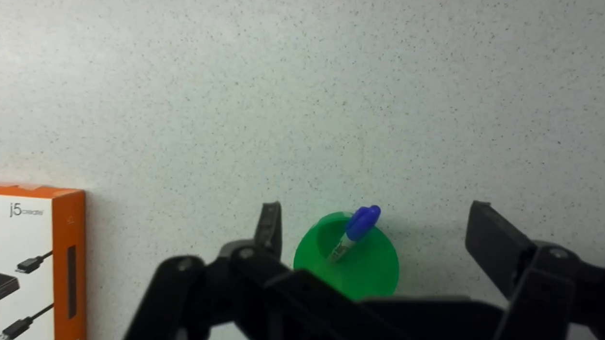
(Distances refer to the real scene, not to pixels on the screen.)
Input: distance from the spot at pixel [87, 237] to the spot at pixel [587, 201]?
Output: 19.1 inches
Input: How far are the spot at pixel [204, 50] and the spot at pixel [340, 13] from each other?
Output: 5.1 inches
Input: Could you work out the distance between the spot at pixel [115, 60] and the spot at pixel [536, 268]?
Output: 14.5 inches
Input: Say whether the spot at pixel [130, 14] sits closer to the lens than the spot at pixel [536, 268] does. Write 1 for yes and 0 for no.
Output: 0
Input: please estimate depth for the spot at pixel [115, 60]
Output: 13.4 inches
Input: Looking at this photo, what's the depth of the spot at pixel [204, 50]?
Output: 13.1 inches
